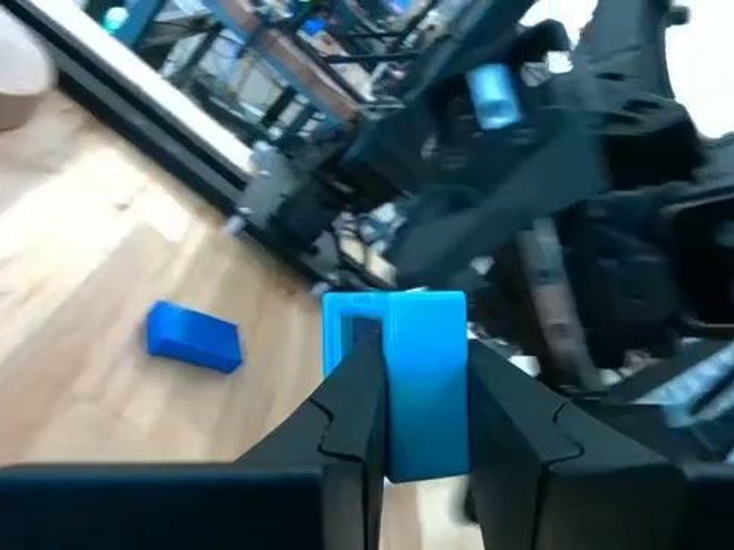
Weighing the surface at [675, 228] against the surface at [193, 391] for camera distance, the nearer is the surface at [675, 228].
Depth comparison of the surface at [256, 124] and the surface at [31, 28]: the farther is the surface at [256, 124].
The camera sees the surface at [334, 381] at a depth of 8.1 centimeters.
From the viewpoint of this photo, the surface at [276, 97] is 216.8 centimeters away.
